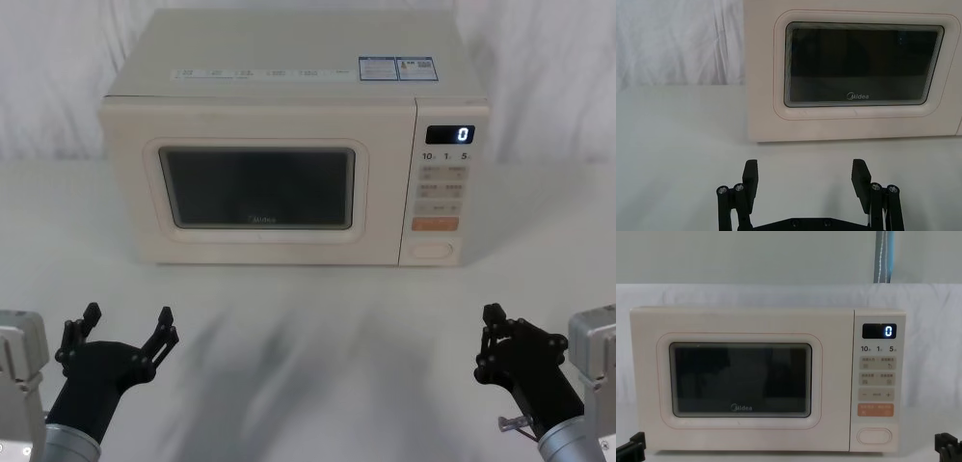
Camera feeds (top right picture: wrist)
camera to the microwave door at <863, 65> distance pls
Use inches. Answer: 13.9 inches.
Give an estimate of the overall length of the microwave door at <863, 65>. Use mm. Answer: My estimate is 227 millimetres.
